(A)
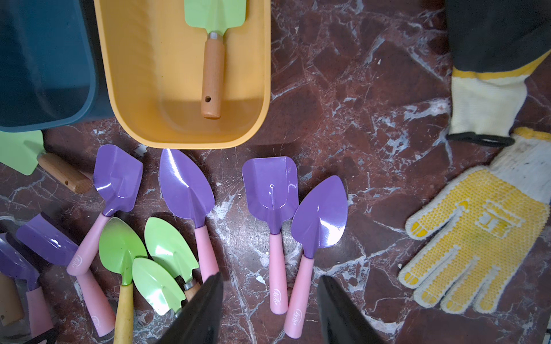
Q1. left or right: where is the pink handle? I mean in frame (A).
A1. left

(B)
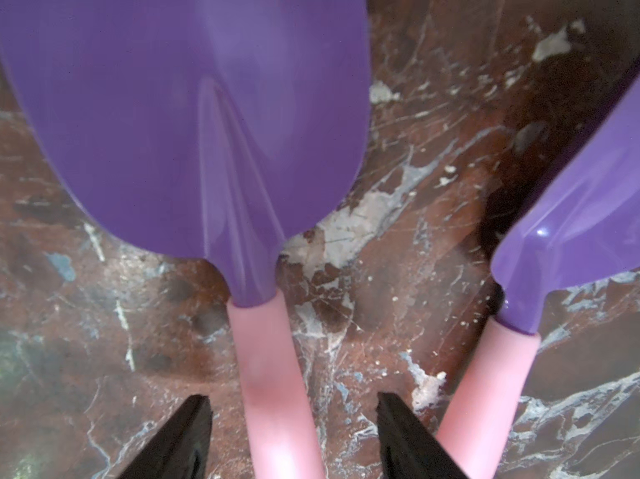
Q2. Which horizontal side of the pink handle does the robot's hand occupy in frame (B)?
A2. left

